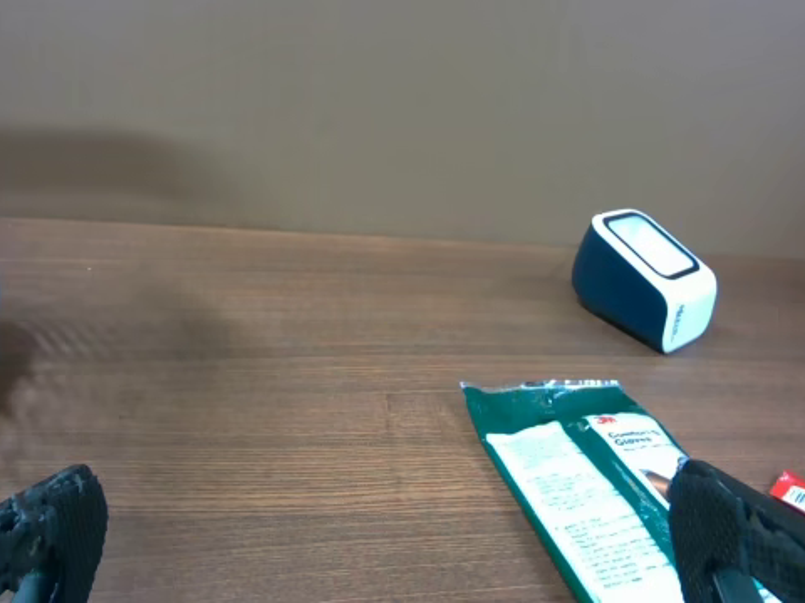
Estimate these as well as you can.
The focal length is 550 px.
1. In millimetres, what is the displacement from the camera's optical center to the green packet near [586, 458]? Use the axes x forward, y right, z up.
(329, 120, -94)
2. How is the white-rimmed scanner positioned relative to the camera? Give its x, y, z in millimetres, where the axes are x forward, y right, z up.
(465, 218, 18)
